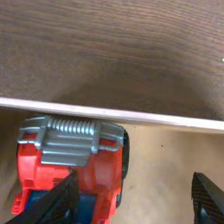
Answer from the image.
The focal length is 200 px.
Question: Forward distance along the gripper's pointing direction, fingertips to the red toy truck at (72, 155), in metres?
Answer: 0.017 m along the approach axis.

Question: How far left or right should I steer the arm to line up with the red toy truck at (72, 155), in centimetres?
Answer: 3.1 cm to the left, more or less.

